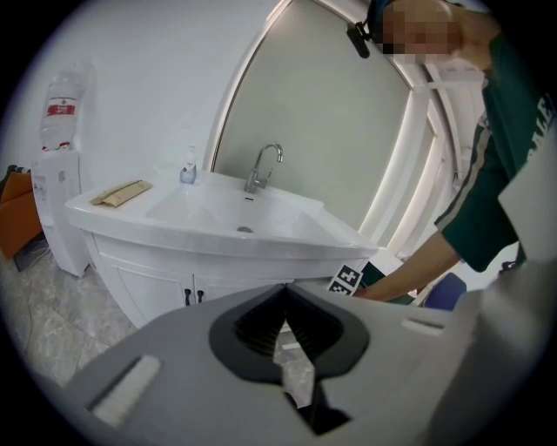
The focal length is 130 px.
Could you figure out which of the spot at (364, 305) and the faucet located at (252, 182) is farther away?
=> the faucet located at (252, 182)
